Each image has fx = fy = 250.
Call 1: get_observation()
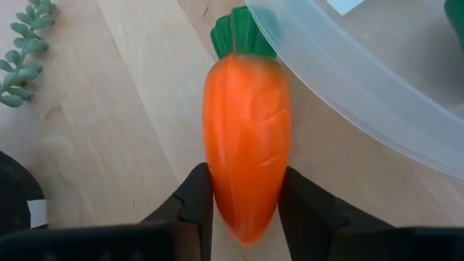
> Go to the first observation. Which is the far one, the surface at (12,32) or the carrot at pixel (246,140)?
the surface at (12,32)
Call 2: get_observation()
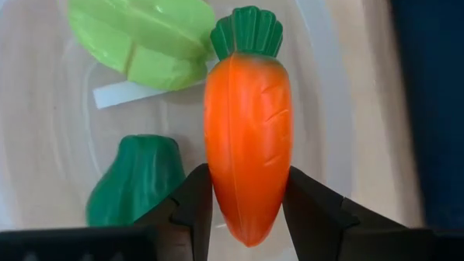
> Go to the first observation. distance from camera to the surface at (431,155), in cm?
approx. 10.3 cm
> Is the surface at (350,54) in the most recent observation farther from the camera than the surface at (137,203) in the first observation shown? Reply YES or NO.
YES
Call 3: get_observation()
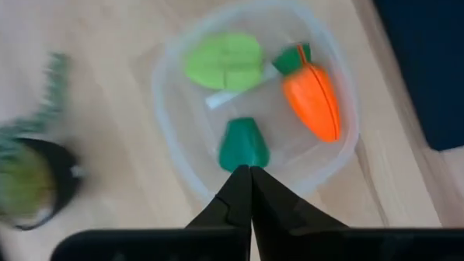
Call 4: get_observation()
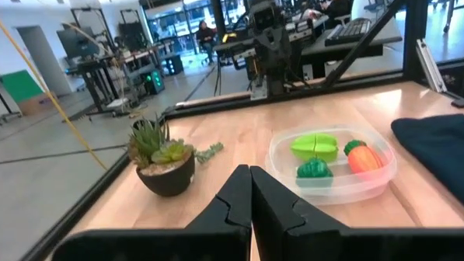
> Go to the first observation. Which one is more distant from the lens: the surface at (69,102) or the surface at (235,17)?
the surface at (69,102)
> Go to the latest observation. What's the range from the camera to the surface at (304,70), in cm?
approx. 111.4 cm
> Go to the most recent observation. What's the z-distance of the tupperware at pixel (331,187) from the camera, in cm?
approx. 32.0 cm
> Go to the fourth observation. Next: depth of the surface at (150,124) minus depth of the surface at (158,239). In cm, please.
approx. 41.0 cm
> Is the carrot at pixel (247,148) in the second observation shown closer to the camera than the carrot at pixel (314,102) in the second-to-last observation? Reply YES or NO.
YES
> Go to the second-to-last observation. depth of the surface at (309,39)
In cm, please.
approx. 24.5 cm
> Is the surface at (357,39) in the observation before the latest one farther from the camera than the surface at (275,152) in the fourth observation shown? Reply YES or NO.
NO
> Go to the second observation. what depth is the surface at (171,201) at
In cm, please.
approx. 7.2 cm
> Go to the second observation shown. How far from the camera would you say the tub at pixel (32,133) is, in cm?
approx. 15.4 cm
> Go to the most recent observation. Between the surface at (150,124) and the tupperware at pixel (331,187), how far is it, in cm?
approx. 31.2 cm
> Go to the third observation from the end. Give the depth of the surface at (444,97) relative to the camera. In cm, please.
approx. 14.4 cm
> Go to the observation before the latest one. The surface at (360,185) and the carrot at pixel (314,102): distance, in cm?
approx. 10.0 cm
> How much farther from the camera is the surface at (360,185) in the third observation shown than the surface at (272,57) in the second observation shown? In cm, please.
14.2 cm
